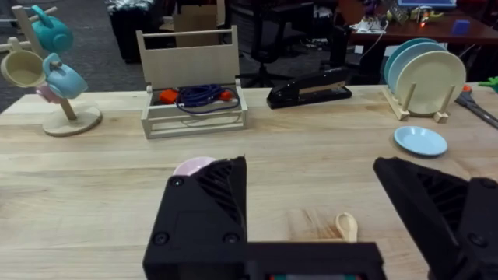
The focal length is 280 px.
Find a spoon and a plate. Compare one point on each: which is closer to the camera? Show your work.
Spoon: pixel (346, 224), depth ≈ 34.9 cm
Plate: pixel (434, 70), depth ≈ 50.2 cm
Compare the depths: 34.9 < 50.2
Closer: spoon
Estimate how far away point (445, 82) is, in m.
0.506
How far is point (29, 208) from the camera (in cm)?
37.9
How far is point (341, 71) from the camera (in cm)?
57.3
